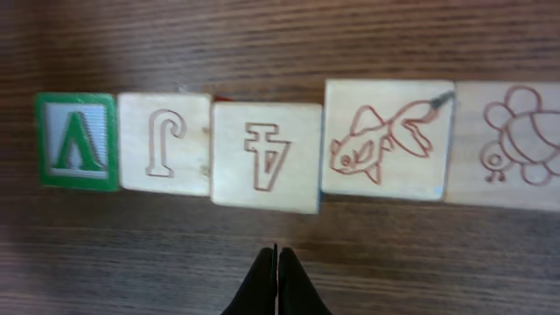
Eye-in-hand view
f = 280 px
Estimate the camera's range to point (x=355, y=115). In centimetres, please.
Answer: About 7.0cm.
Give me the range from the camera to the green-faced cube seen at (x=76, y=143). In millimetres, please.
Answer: About 87mm.
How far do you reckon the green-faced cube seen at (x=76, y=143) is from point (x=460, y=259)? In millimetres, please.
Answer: About 132mm.
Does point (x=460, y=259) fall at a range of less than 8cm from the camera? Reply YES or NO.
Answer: NO.
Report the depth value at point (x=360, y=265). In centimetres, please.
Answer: About 10.4cm.
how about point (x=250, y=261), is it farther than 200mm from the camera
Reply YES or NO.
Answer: NO.
